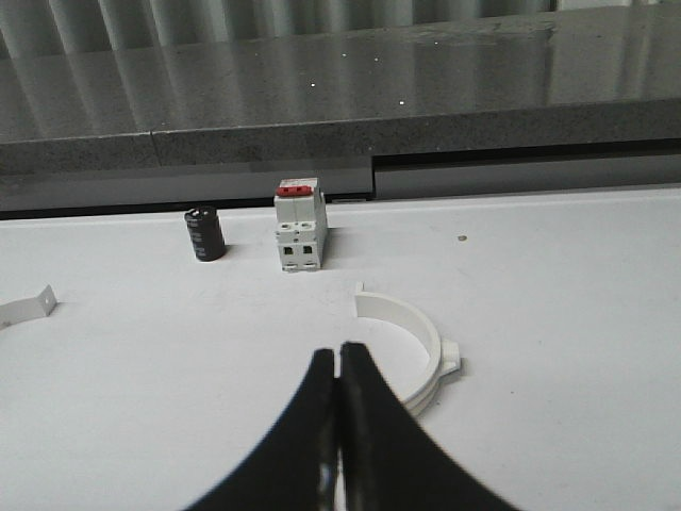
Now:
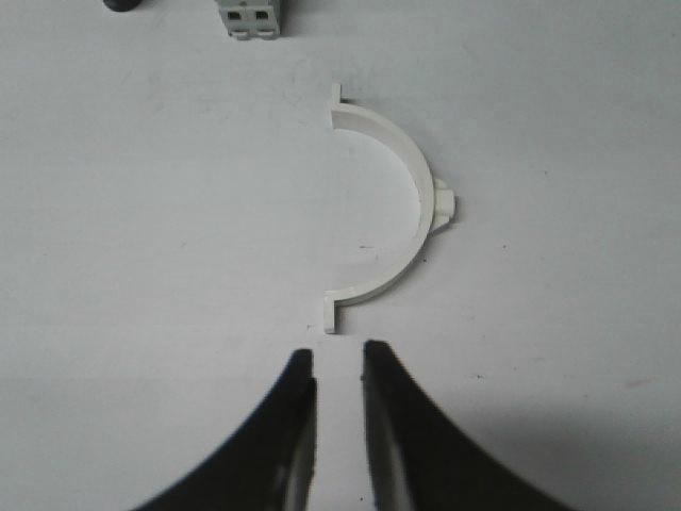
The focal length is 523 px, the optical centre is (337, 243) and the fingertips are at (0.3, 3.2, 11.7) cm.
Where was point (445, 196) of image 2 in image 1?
[450, 346]
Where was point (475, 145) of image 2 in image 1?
[475, 325]
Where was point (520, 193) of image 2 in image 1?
[519, 355]
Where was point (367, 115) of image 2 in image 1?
[384, 297]
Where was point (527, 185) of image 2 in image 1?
[524, 350]
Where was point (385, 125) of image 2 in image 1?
[398, 302]
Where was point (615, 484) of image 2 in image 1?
out of view
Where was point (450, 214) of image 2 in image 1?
[456, 361]
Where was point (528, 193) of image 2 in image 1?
[526, 355]
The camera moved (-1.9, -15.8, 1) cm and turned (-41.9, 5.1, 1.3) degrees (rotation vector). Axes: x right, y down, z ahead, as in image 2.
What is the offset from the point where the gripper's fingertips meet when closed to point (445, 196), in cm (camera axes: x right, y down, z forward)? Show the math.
In image 1: (450, 346)
Lens distortion: small
With the camera's turn undone = (450, 346) rotated by (41.9, -5.1, -1.3) degrees = (410, -69)
Disparity in y = -69 − 196 = -265 px
Pixels from centre = -69 − 243 = -312 px
Depth = (focal length × move down − pixels from centre × move ahead) ÷ disparity = (523 × (-15.8) − (-312) × 1) ÷ (-265) = (-8263.4 − (-312)) ÷ (-265) = -7951.4 ÷ (-265) = 30.0 cm
Right of the camera = (x − centre x) × depth ÷ focal length = (445 − 337) × 30.0 ÷ 523 = 6.2 cm
Down from the camera = (y − centre y) × depth ÷ focal length = (196 − 243) × 30.0 ÷ 523 = -2.7 cm
From the fingertips = (right, down, depth) − fingertips = (6.2, -2.7, 30.0) − (0.3, 3.2, 11.7) = (5.9, -5.9, 18.3) cm
Between the fingers? no
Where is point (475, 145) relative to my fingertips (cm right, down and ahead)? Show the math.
In image 1: (475, 325)
Lens distortion: small
With the camera's turn undone = (475, 325) rotated by (41.9, -5.1, -1.3) degrees = (441, -97)
Disparity in y = -97 − 145 = -242 px
Pixels from centre = -97 − 243 = -340 px
Depth = (focal length × move down − pixels from centre × move ahead) ÷ disparity = (523 × (-15.8) − (-340) × 1) ÷ (-242) = (-8263.4 − (-340)) ÷ (-242) = -7923.4 ÷ (-242) = 32.7 cm
Right of the camera = (x − centre x) × depth ÷ focal length = (475 − 337) × 32.7 ÷ 523 = 8.6 cm
Down from the camera = (y − centre y) × depth ÷ focal length = (145 − 243) × 32.7 ÷ 523 = -6.1 cm
From the fingertips = (right, down, depth) − fingertips = (8.6, -6.1, 32.7) − (0.3, 3.2, 11.7) = (8.3, -9.3, 21.0) cm
Between the fingers? no
